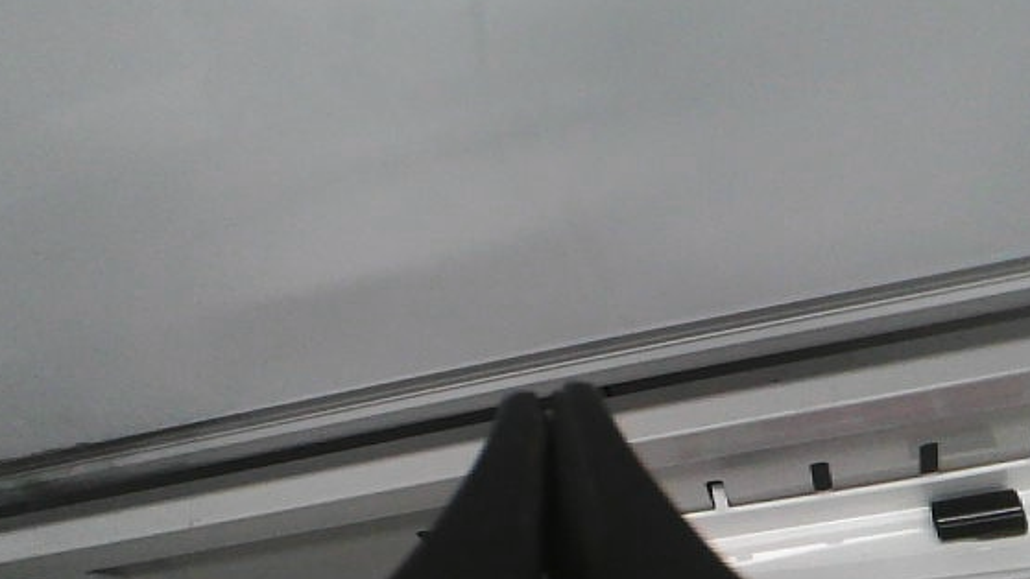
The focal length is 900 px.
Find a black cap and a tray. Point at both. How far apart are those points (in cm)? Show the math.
Black cap: pixel (977, 515), depth ~ 33.6 cm
Tray: pixel (844, 526), depth ~ 35.1 cm
Offset in the image plane ~ 4.5 cm
Depth offset = 35.1 - 33.6 = 1.5 cm
Straight-line distance = sqrt(offset in the image plane**2 + depth offset**2) = sqrt(4.5**2 + 1.5**2) = 4.7 cm
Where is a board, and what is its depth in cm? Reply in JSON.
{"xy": [514, 67], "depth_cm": 21.3}
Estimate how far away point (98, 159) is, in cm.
22.0
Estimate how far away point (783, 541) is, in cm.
35.5
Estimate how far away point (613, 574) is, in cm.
7.3
